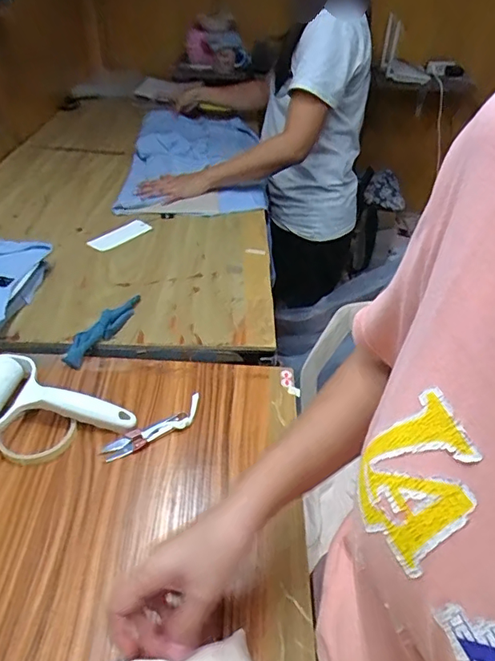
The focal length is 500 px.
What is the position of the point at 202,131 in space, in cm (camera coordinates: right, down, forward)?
(-12.3, -54.1, 136.5)

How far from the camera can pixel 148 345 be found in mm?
684

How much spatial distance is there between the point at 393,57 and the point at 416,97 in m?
0.279

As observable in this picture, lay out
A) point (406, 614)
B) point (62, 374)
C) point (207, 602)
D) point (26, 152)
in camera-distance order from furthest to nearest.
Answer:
1. point (26, 152)
2. point (62, 374)
3. point (207, 602)
4. point (406, 614)

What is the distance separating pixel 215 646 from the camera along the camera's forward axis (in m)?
0.378

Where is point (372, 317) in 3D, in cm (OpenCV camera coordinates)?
(9.6, -1.0, 38.6)

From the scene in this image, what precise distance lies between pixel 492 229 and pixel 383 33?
74.89 inches

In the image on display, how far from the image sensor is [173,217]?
100.5cm

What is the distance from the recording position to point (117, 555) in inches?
18.31

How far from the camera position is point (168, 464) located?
546 mm

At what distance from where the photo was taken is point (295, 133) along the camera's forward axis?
1.033 m

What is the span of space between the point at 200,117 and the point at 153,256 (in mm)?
768

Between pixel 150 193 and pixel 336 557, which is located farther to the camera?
pixel 150 193

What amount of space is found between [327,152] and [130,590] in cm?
105.3

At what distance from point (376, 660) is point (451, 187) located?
9.79 inches

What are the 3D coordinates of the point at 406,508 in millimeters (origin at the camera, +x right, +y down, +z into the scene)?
(69, 77, 217)

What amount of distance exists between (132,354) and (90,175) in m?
0.691

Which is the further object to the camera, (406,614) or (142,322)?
(142,322)

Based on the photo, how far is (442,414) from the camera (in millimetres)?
218

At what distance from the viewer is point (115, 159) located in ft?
4.113

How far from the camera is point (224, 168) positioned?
108.8cm

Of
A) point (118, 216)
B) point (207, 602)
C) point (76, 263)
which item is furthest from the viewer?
point (118, 216)

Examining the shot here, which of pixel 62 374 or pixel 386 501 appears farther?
pixel 62 374
